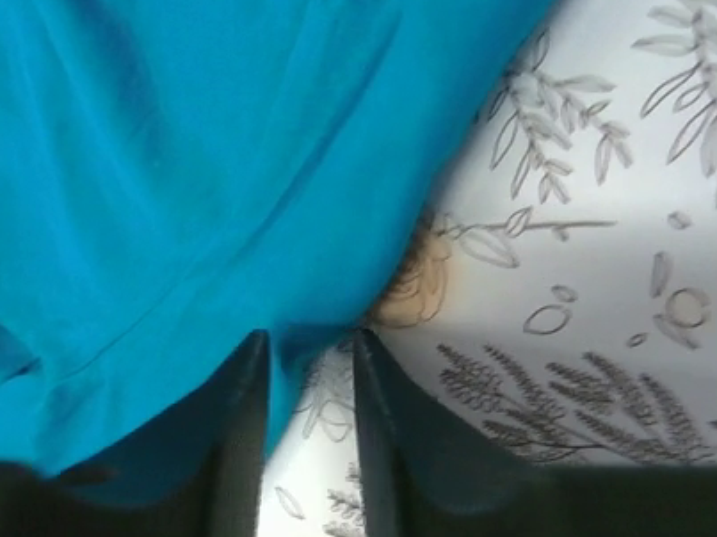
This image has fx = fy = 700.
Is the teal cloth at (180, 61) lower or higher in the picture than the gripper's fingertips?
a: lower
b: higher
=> b
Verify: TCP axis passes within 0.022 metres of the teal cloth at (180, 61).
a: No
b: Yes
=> a
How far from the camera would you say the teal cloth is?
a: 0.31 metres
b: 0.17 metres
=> b
